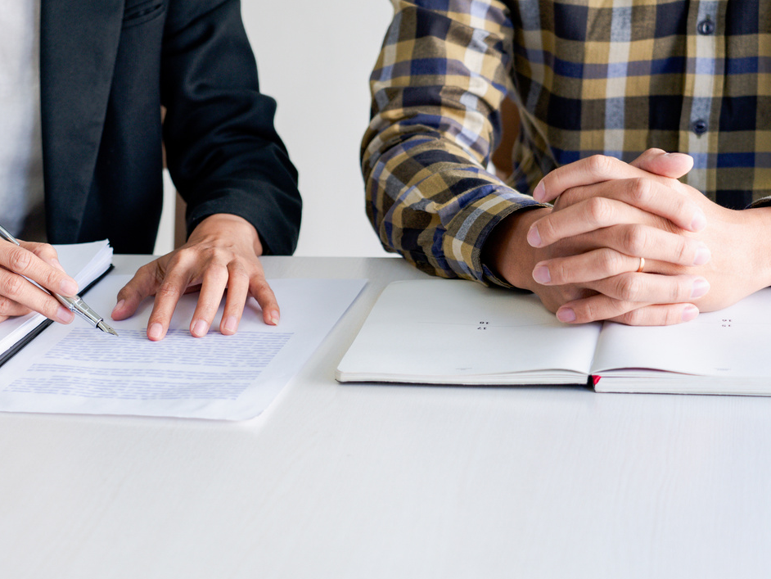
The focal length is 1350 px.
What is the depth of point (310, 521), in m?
0.652
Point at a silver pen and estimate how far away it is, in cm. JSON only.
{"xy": [62, 300], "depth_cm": 91.0}
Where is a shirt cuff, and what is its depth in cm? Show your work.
Position in the image: (492, 228)
Edges: (483, 282), (520, 197)
Apparent span = √((520 − 483)² + (282 − 197)²) = 93 px
Physical span ≈ 6.4 cm
Distance from the camera = focal length × physical span ÷ apparent span = 1350 × 6.4 ÷ 93 = 92.9 cm
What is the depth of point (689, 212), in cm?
84.2
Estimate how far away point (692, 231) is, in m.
0.851
